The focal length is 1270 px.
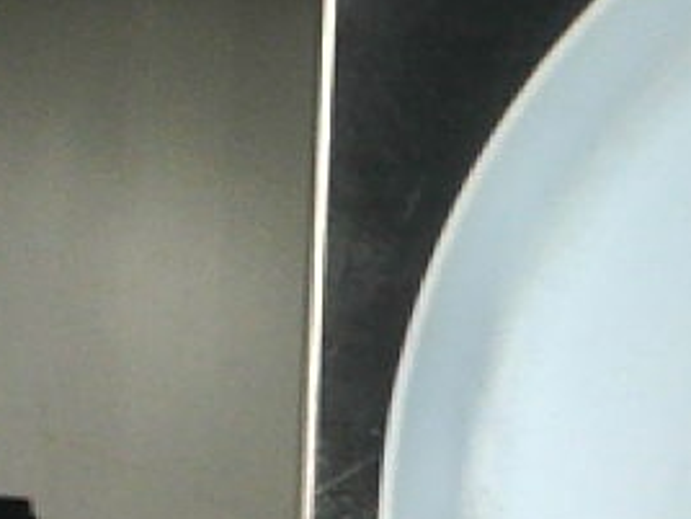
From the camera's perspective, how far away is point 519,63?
0.172m

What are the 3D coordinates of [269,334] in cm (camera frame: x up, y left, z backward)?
(-5.8, 5.9, -99.5)

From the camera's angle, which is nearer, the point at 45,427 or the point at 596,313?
the point at 596,313

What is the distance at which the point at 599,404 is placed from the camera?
0.519 feet

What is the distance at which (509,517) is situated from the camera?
0.160m

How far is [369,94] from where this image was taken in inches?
6.81

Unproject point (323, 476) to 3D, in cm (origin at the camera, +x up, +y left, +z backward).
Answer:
(-2.8, 0.3, -16.7)

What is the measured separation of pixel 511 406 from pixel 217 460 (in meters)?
0.845

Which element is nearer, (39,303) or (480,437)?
(480,437)

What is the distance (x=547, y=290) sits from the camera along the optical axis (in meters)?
0.161

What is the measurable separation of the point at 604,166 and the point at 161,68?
2.966ft

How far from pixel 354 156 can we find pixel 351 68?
0.47 inches

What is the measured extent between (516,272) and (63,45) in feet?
3.076

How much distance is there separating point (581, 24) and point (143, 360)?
87.8cm

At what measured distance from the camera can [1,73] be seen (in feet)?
3.441

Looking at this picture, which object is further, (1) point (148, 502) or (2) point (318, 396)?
(1) point (148, 502)

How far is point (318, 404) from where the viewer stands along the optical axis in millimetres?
170

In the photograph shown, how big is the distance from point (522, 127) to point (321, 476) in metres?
0.053

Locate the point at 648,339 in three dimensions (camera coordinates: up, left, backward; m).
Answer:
(-0.010, -0.037, -0.157)

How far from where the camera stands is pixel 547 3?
17.3 cm

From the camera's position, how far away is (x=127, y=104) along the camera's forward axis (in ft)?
3.393
